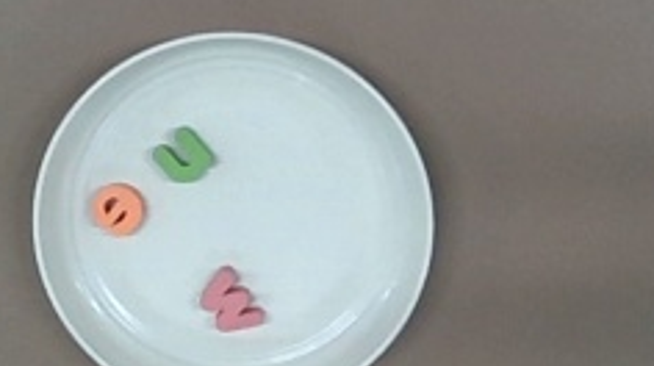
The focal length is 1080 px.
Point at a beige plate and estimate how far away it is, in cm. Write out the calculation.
Location: (325, 187)
Endpoints: (31, 224), (433, 224)
Apparent size = 433 - 31 = 402 px
Actual size ~ 20.0 cm
Depth = focal length * actual size / apparent size = 1080 * 20.0 / 402 = 53.7 cm
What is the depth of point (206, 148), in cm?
54.4
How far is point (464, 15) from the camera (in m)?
0.54
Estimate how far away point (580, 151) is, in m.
0.56
